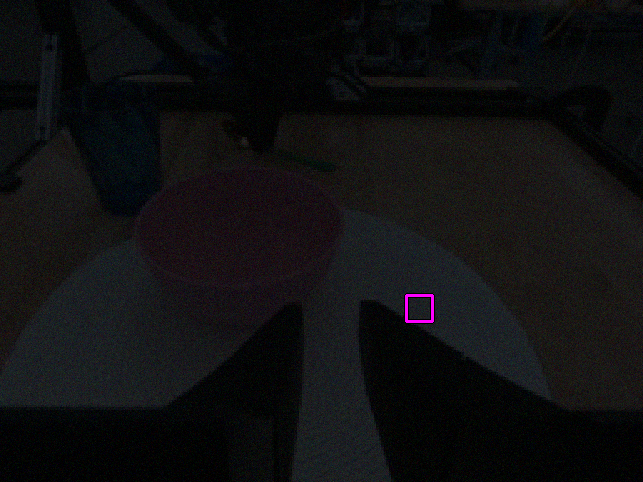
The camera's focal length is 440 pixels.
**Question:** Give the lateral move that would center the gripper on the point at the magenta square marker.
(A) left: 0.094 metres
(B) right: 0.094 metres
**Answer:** B

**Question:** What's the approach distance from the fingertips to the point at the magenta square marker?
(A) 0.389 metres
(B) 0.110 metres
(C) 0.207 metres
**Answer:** C

